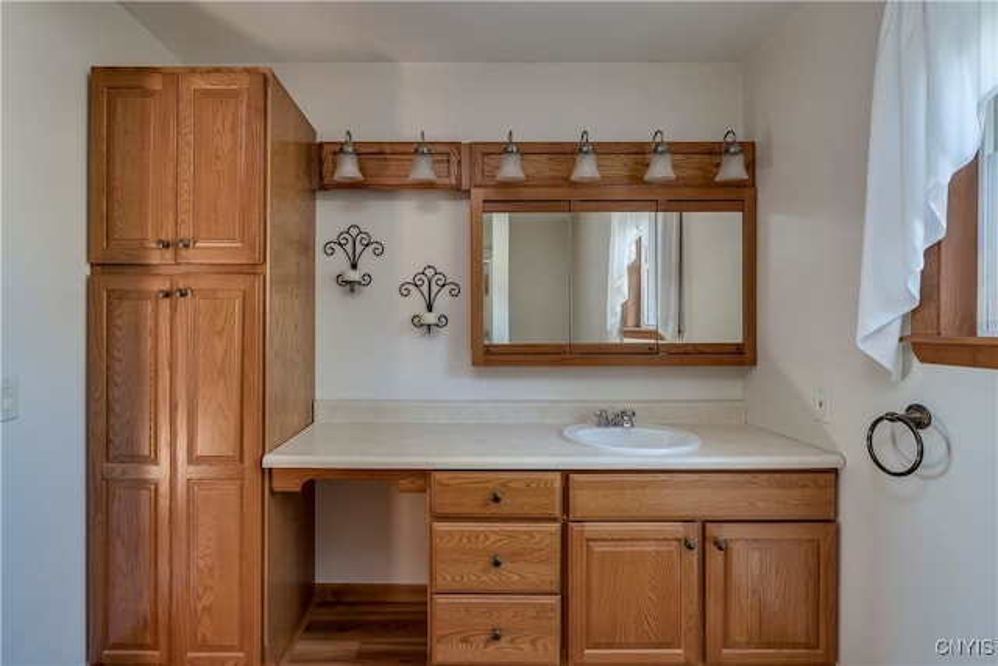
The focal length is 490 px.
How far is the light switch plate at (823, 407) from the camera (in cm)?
174.1
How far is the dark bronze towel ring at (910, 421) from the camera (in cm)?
133.1
